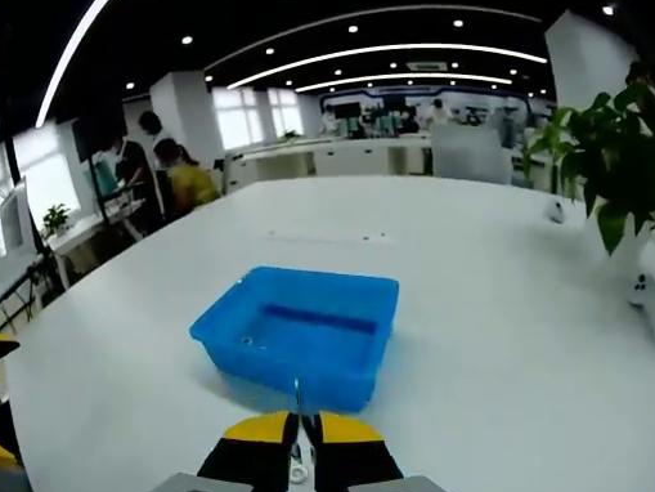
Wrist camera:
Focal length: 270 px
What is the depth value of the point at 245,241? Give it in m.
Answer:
0.538 m
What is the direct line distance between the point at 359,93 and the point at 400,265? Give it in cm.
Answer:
587.2 cm
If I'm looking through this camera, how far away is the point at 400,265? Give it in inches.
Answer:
15.0 in
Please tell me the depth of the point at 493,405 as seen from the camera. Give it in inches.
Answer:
6.5 in
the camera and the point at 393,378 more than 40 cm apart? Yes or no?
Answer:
No
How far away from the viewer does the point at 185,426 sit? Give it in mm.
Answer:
171 mm
